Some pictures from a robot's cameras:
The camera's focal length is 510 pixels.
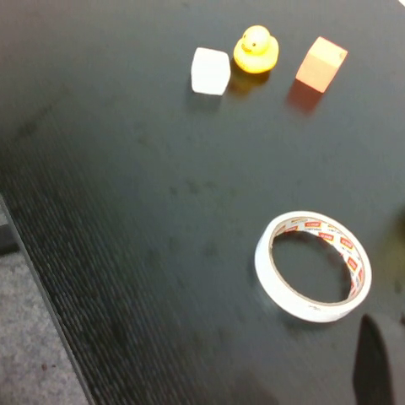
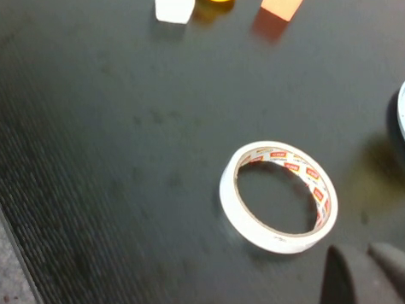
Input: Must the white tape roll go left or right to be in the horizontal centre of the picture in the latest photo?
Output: left
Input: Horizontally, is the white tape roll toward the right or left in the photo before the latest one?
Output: right
